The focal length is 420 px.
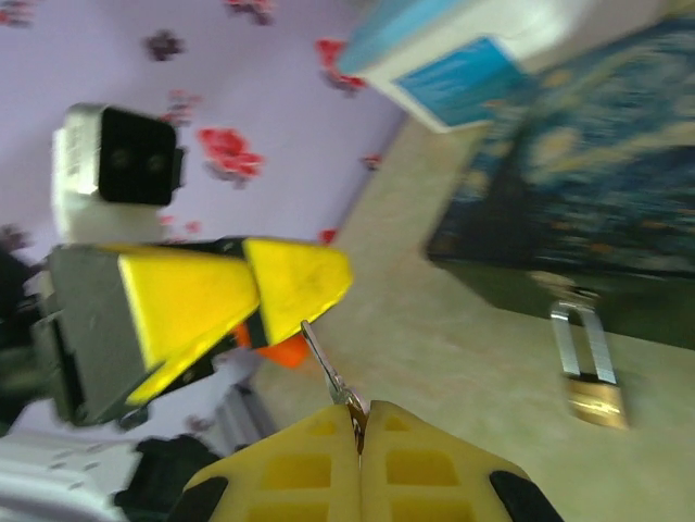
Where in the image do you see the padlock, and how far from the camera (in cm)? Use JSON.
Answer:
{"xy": [594, 398], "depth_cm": 23.6}

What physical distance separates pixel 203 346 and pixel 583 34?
1.269 feet

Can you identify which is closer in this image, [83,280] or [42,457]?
[83,280]

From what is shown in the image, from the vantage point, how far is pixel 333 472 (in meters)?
0.065

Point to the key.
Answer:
[329,375]

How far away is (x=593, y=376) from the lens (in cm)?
24.1

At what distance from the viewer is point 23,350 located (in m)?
0.205

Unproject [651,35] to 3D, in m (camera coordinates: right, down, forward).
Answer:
(0.183, -0.138, 0.255)

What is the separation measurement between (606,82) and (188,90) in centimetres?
63.4

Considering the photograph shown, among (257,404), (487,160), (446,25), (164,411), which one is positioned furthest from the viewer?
(164,411)

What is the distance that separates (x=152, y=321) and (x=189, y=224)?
0.635 m

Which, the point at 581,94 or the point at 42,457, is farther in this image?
the point at 42,457

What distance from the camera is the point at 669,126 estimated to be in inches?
8.27

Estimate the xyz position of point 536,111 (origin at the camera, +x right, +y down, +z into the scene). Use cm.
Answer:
(13.7, -11.0, 30.8)

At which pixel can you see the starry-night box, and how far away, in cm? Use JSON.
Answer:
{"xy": [586, 196], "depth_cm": 23.0}

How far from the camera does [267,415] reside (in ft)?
1.952

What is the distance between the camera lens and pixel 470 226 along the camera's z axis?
30.1 cm

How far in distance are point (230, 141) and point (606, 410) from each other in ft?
2.215

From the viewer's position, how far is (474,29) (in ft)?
1.208

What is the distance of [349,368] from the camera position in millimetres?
492
